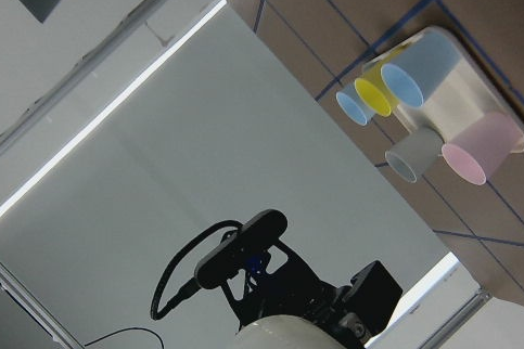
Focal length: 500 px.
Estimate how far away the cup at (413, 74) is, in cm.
64.1
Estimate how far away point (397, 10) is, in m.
0.711
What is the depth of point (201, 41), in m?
2.384
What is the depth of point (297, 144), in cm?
243.5
